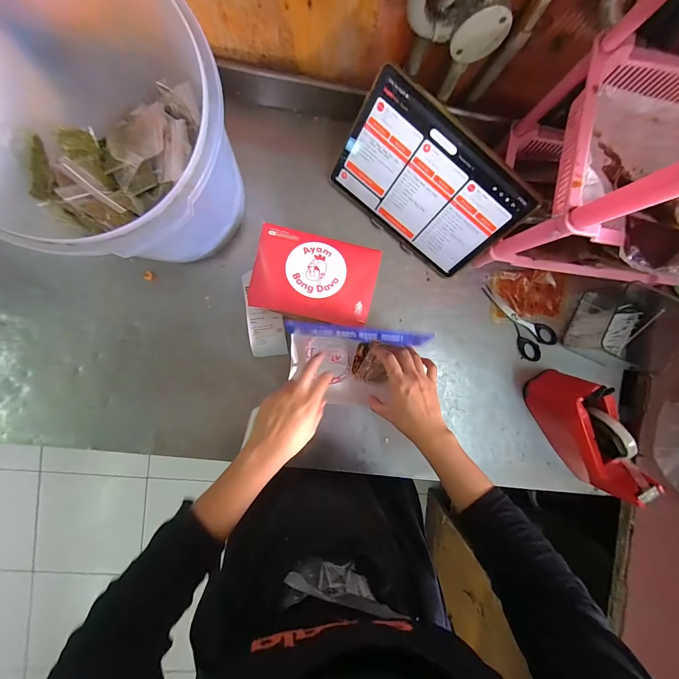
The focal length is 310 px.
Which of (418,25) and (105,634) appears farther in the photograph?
(418,25)

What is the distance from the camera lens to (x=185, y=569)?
1.059 ft

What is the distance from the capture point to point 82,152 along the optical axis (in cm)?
39.0

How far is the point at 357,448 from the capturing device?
1.675 ft

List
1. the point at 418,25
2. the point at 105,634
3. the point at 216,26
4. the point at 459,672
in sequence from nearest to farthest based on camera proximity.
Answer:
the point at 459,672 → the point at 105,634 → the point at 418,25 → the point at 216,26

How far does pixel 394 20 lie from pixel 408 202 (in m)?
0.20

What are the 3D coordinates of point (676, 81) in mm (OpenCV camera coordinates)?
(312, -239, 283)

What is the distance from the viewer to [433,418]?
0.39m

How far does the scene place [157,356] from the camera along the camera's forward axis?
49.2cm

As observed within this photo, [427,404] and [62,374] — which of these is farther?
[62,374]

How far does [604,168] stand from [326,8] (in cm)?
38.4

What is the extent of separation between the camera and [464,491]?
1.152 feet

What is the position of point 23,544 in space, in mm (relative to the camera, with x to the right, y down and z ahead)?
(-1458, 947, 1411)

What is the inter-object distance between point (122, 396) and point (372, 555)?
43.5 cm

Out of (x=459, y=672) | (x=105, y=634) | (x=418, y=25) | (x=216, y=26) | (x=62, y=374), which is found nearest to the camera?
(x=459, y=672)

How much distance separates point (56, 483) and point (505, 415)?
7.067 ft

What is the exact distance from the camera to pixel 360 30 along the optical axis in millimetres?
386

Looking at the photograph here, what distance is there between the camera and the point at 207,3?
37.2 cm

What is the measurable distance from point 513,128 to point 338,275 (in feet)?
1.07

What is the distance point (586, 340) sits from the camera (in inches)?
20.19

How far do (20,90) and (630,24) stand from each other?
66.3 cm

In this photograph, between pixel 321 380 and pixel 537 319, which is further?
pixel 537 319

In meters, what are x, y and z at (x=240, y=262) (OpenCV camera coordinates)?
(-0.159, -0.125, 0.494)
